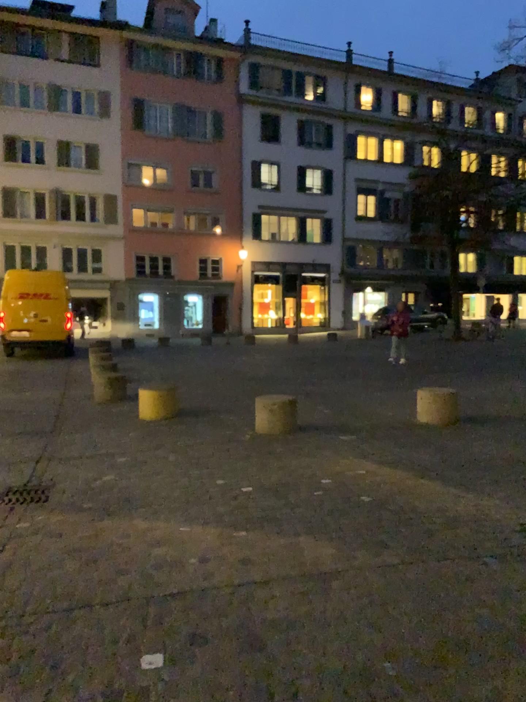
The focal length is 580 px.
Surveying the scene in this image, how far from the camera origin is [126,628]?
8.33 feet

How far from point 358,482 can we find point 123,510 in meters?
1.83

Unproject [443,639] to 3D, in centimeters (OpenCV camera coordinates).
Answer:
(75, 123, 243)

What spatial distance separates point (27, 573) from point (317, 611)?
62.7 inches

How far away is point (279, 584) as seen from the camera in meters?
2.93

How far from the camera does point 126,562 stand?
10.6 feet

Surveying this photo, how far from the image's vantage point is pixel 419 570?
308cm

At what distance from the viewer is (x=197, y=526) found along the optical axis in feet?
12.3

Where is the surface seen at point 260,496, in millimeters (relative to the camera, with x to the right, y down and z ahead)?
(-12, 1132, 4328)

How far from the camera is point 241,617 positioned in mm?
2611

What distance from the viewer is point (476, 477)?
4.89m

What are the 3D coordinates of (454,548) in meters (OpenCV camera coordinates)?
(1.12, 1.19, 3.40)

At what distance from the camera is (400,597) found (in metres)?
2.78

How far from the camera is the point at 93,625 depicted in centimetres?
257
